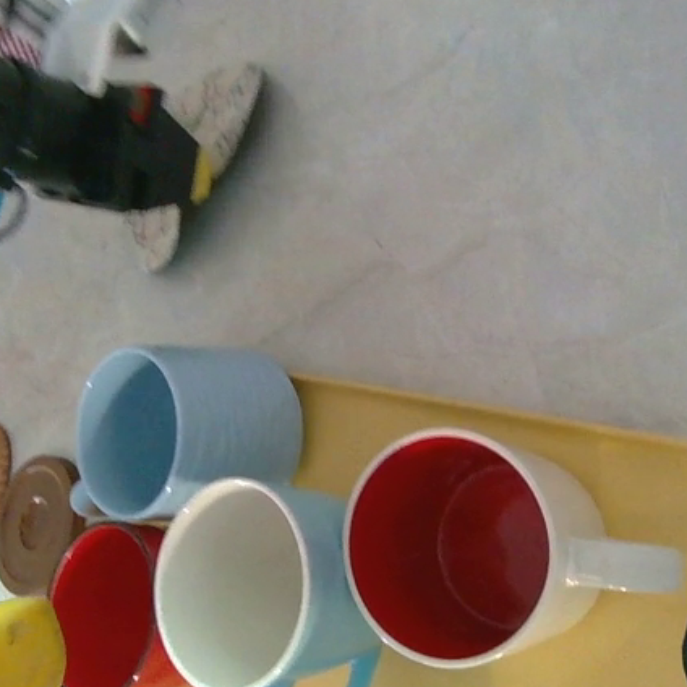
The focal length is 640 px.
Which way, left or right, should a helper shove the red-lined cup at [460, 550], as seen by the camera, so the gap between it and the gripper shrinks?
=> left
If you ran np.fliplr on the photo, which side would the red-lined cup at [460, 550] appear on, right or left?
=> left
